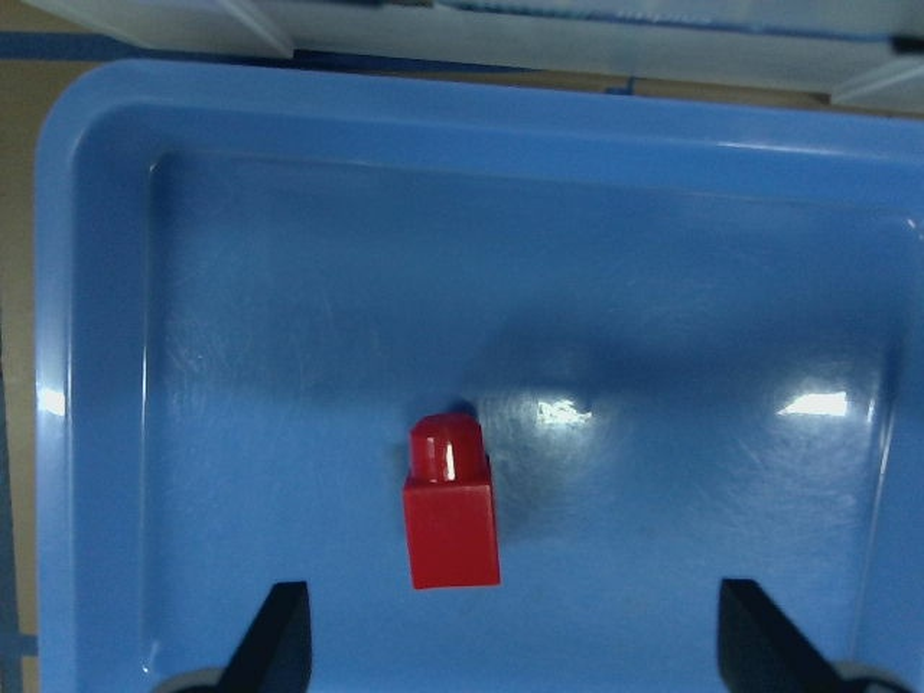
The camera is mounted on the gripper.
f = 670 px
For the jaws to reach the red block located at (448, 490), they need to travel 1.8 centimeters left, 0.4 centimeters up and 6.3 centimeters forward.
